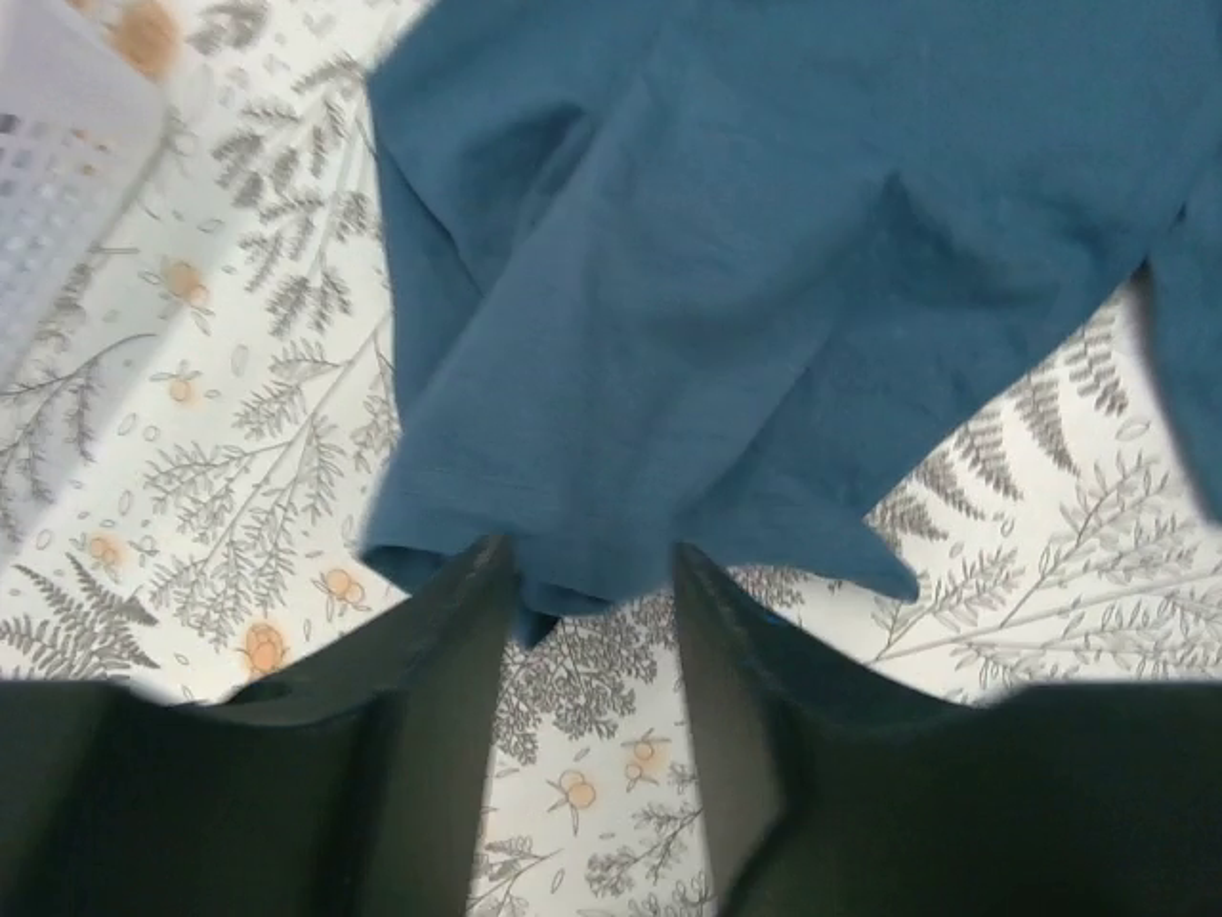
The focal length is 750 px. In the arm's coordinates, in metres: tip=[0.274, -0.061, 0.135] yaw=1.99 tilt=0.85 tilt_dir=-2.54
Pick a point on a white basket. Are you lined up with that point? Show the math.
White basket: pixel (83, 119)
Where the gripper would land if it went straight down: (631, 524)
Offset right in the picture ≈ -0.218 m
Offset up in the picture ≈ 0.142 m
Picture right, in the arm's axes = (cos(yaw), sin(yaw)) = (cos(1.99), sin(1.99)) = (-0.407, 0.913)
Picture up, in the arm's axes = (-sin(yaw), cos(yaw)) = (-0.913, -0.407)
Move = offset right * picture right + offset up * picture up = -0.218 * (-0.407, 0.913) + 0.142 * (-0.913, -0.407) = (-0.041, -0.257) m
Goal = tip + move = (0.274, -0.061) + (-0.041, -0.257) = (0.233, -0.318) m
Length of the move = sqrt((-0.041)^2 + (-0.257)^2) = 0.260 m
Lined up (within 0.02 m)? 0.260 >= 0.02, so no
